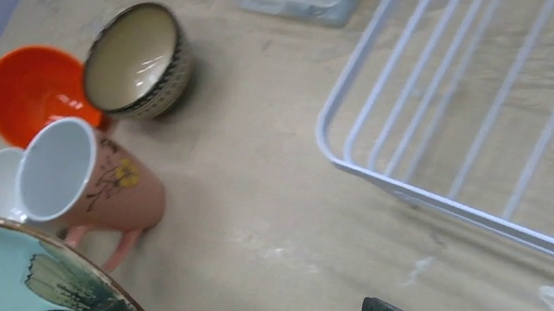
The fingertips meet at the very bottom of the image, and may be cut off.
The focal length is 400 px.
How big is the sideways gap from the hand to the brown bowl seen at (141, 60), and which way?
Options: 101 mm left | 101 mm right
101 mm left

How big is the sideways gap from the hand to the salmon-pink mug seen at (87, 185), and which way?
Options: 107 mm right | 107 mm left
107 mm left

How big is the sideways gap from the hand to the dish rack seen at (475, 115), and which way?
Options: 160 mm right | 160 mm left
160 mm right

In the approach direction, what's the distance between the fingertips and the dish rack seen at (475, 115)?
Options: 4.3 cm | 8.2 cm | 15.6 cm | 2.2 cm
15.6 cm

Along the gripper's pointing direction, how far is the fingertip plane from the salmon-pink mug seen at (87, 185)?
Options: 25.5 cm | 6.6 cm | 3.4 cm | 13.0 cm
13.0 cm

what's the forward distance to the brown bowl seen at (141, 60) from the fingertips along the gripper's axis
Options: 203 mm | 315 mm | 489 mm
315 mm

